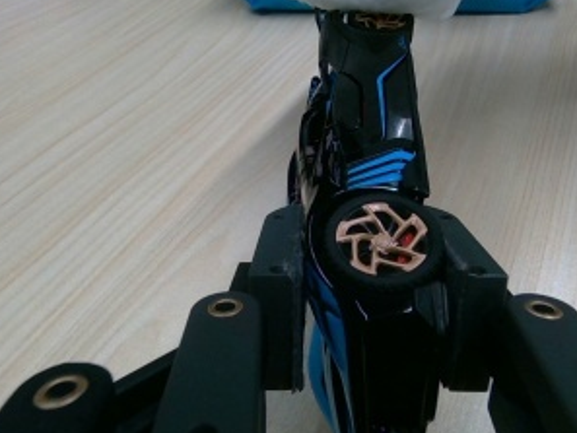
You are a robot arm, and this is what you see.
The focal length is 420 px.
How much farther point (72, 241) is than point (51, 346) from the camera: 29 mm.
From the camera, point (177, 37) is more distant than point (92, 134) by 62 mm.
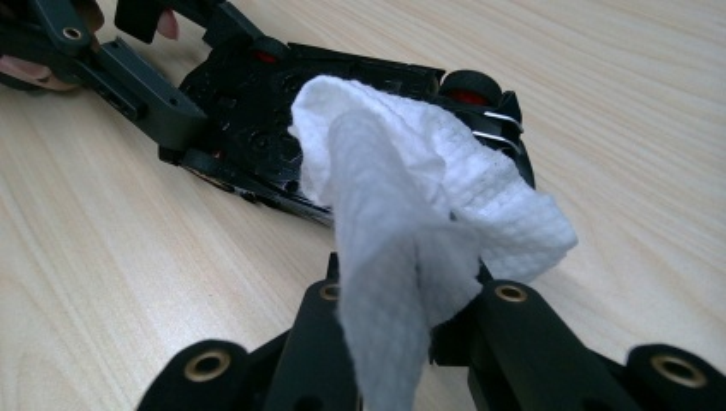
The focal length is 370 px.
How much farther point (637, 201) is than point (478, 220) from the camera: 61 mm.
